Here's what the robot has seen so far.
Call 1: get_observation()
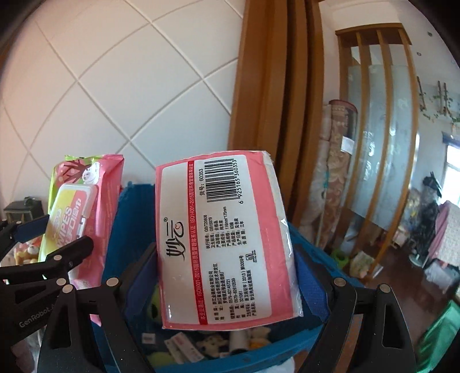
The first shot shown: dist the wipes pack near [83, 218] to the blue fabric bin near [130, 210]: 38 centimeters
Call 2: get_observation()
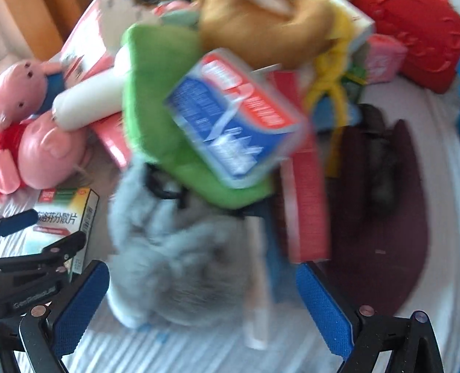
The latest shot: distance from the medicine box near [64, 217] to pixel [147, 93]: 16 centimeters
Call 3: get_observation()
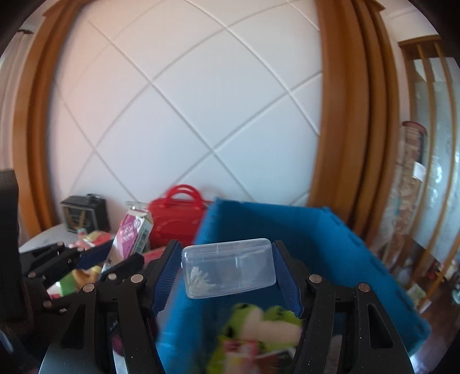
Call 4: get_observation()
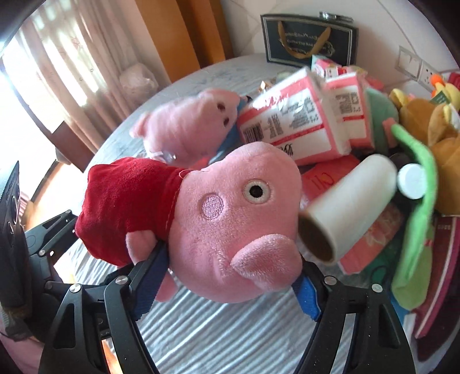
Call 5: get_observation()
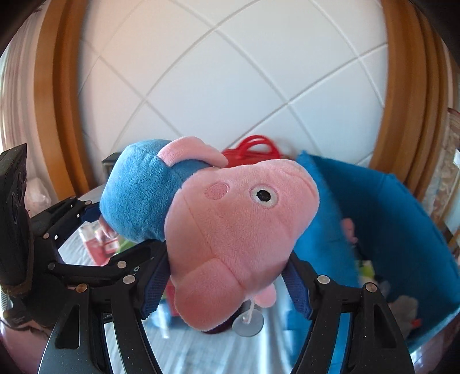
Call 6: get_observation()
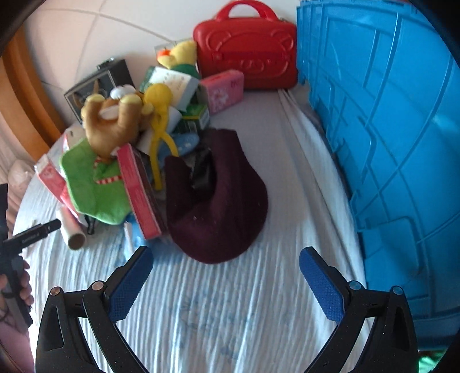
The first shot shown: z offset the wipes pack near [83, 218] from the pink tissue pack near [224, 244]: 2 centimeters
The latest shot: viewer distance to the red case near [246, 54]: 34 centimeters
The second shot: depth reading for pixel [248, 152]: 13 centimeters
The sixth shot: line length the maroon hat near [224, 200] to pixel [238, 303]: 13 centimeters
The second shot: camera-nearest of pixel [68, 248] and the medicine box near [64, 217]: Pixel [68, 248]
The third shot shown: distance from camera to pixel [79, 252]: 11 centimeters
